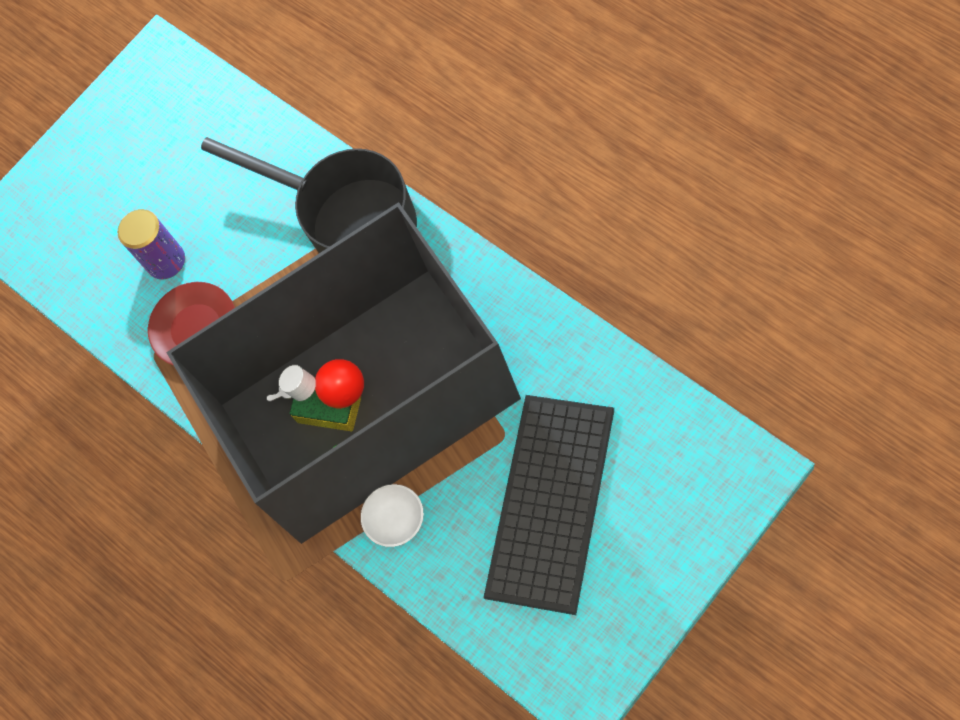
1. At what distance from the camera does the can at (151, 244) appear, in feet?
7.2 ft
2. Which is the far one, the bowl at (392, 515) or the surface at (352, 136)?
the surface at (352, 136)
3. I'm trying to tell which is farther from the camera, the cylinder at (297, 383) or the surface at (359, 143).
the surface at (359, 143)
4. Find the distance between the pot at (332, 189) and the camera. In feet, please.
7.5 ft
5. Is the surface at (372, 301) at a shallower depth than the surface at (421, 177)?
yes
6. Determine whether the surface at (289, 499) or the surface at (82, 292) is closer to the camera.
the surface at (289, 499)
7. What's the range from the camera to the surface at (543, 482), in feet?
6.8 ft
